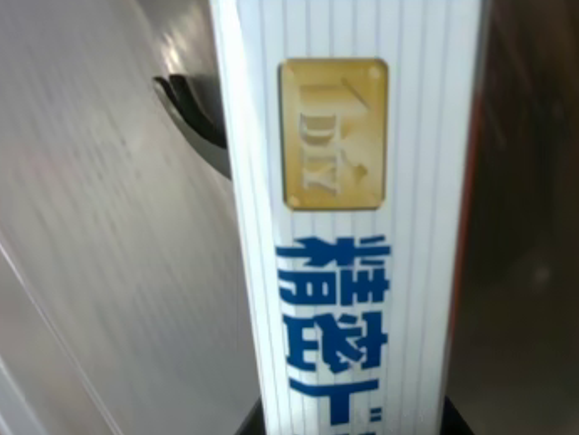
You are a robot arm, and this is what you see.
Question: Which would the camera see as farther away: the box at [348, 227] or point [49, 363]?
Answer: point [49, 363]

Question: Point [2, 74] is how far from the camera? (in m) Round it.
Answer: about 0.20 m

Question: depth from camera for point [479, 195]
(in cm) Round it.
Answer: about 16 cm

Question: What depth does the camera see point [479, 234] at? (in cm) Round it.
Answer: about 17 cm

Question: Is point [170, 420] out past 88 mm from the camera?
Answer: yes

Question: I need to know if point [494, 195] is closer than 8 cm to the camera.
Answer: no

